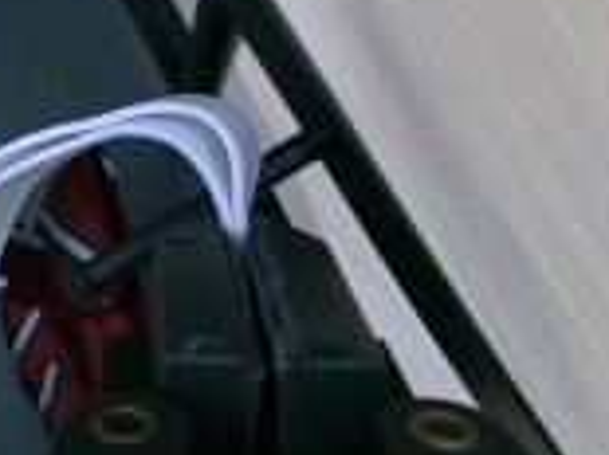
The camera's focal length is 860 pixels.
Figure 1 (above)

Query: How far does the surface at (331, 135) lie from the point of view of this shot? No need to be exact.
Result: 12cm
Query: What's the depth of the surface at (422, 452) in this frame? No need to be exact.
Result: 7cm
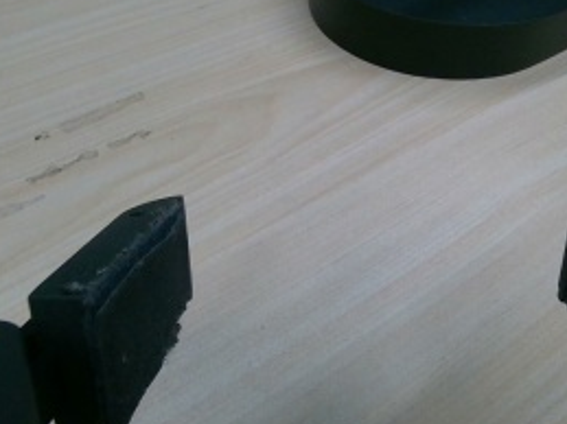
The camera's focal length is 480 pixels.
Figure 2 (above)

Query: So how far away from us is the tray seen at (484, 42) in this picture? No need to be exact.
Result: 21cm
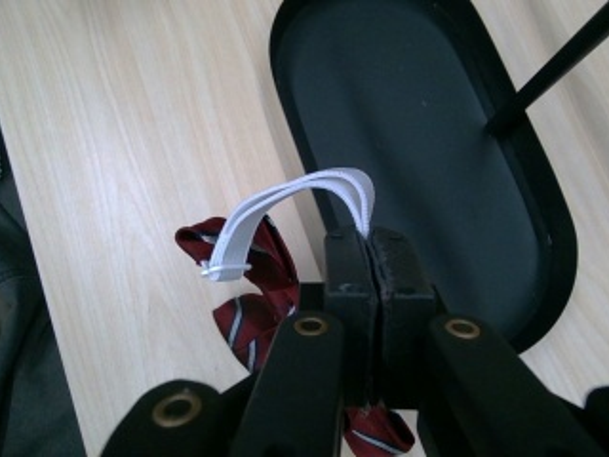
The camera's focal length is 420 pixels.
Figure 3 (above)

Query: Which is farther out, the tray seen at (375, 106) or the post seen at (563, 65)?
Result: The tray
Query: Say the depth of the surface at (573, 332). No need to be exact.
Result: 28cm
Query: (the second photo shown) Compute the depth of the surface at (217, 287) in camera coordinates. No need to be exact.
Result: 17cm
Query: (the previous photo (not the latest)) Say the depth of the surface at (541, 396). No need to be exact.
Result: 14cm
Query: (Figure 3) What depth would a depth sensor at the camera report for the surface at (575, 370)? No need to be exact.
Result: 27cm
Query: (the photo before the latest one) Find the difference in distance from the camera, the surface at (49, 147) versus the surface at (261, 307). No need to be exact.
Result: 5cm
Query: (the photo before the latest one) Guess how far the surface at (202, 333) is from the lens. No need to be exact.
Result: 16cm
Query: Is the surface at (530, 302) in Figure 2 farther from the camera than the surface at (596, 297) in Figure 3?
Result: No
